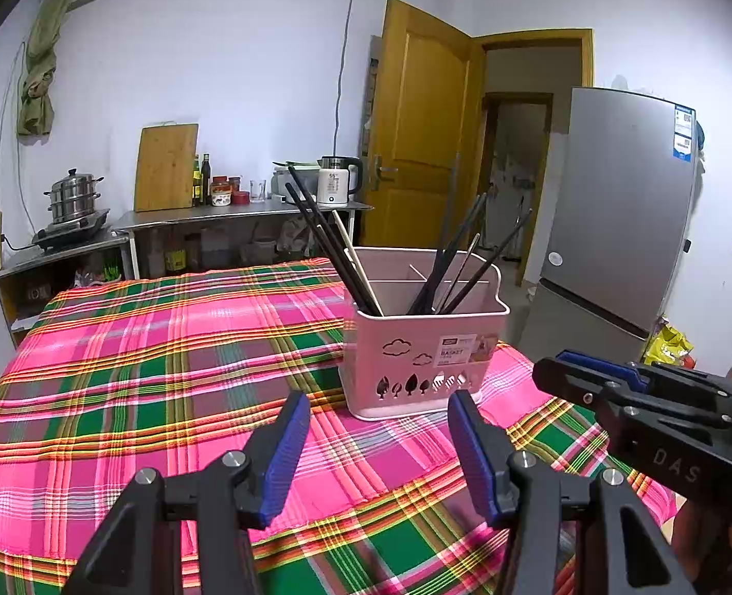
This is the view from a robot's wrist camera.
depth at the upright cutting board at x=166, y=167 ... 49in
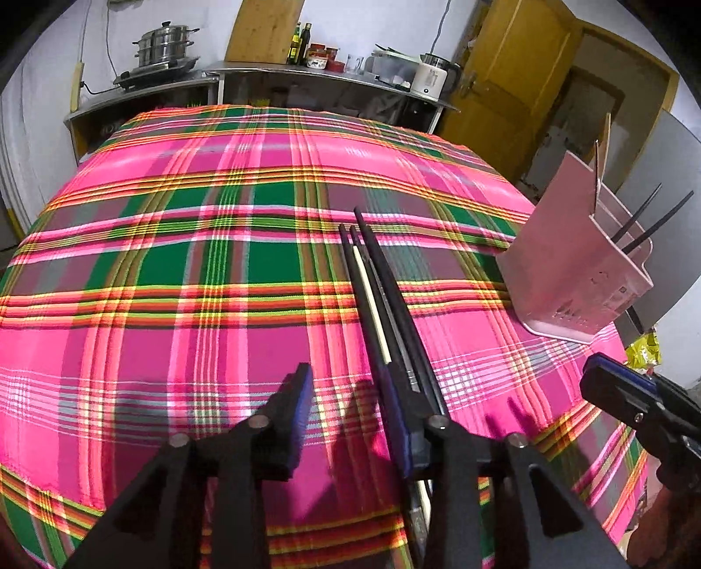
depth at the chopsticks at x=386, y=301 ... 7in
